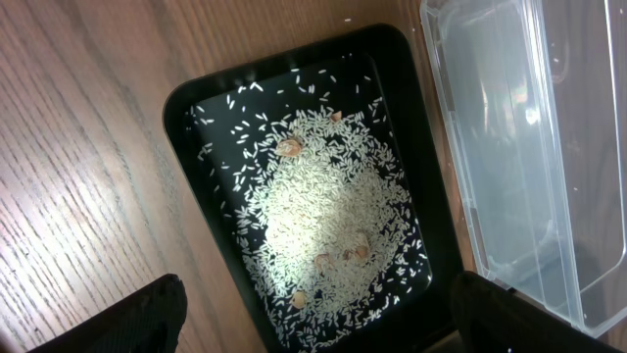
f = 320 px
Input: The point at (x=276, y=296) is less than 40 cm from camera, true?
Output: yes
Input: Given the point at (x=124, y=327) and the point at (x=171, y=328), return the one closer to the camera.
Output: the point at (x=124, y=327)
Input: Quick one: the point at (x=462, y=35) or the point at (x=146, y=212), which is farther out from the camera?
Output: the point at (x=462, y=35)
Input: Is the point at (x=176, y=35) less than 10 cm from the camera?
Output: no
